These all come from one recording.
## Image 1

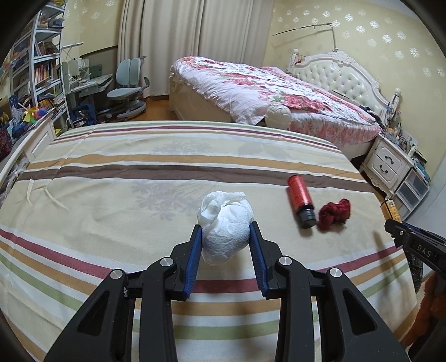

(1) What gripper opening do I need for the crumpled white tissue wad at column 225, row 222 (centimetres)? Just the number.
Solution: 3.2
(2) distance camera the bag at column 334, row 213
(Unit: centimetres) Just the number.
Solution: 17.1
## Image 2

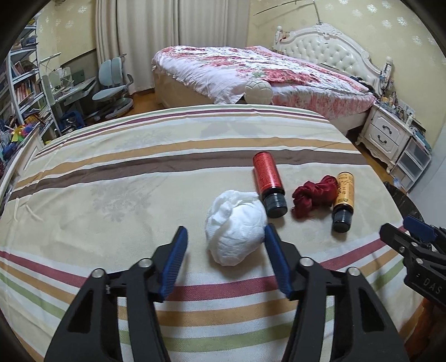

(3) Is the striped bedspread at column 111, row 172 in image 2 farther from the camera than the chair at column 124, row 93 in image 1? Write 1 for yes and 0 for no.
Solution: 0
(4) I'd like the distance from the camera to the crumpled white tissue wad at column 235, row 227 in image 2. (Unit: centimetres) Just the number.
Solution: 10.4
